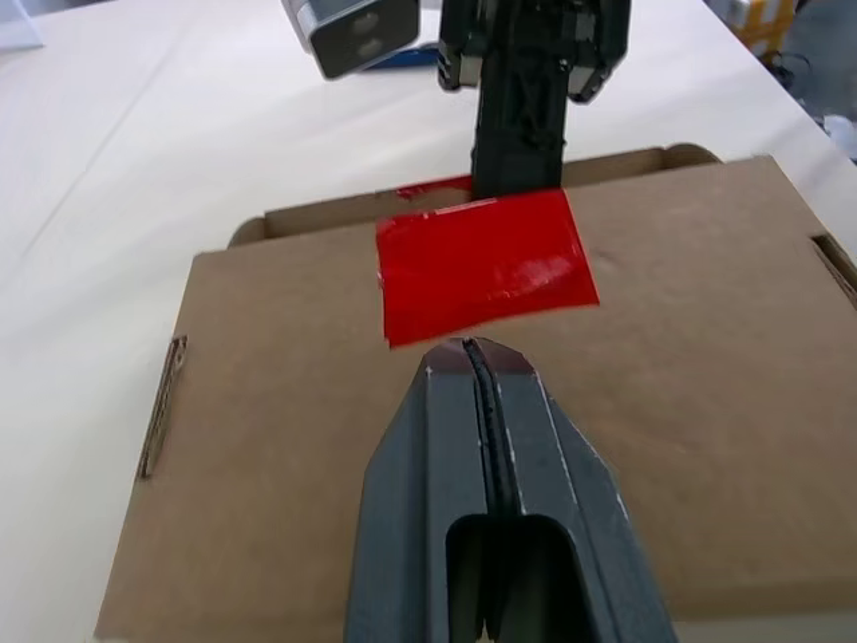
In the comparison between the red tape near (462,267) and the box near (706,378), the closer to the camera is the box.
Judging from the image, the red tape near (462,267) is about 5 cm long.
